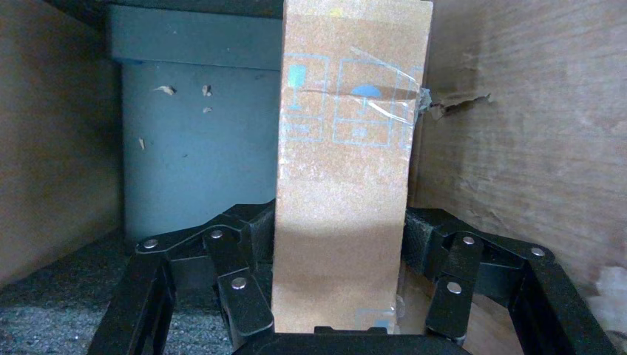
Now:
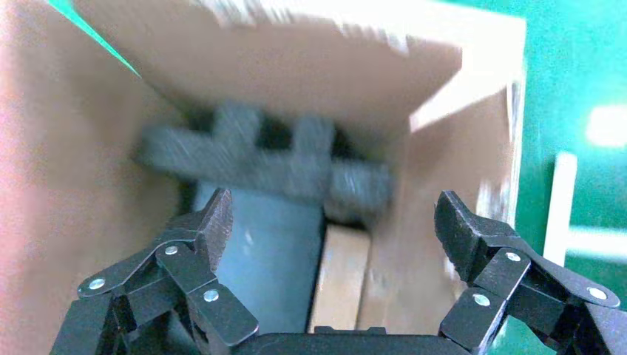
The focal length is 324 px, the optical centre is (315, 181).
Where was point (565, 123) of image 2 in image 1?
out of view
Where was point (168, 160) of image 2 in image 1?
out of view
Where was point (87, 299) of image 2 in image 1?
on the gripper
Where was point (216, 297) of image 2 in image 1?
on the gripper
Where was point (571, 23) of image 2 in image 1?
out of view
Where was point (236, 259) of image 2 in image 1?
[188, 126]
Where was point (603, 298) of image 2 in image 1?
on the gripper
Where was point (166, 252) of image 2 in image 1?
on the gripper
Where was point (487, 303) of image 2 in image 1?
on the gripper
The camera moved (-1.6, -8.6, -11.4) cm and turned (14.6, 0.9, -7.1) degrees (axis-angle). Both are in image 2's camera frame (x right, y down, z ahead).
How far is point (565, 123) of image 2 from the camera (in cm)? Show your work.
Match in image 1: out of view, so can't triangulate
Depth ≈ 43.2 cm
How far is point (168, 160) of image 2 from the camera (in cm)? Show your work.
Match in image 1: out of view, so can't triangulate
Depth ≈ 31.5 cm
